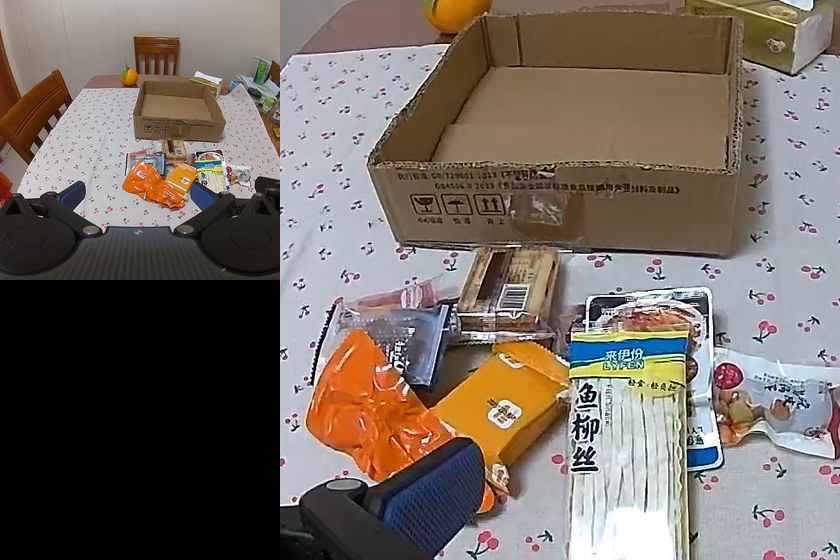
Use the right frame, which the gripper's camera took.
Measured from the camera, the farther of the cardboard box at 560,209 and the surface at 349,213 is the surface at 349,213.
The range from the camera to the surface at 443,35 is 73 cm.
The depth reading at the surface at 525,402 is 35 cm.
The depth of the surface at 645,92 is 58 cm.
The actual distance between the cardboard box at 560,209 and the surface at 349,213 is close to 20 cm.
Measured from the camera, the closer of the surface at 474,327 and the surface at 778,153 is the surface at 474,327.
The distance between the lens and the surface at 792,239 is 45 cm.
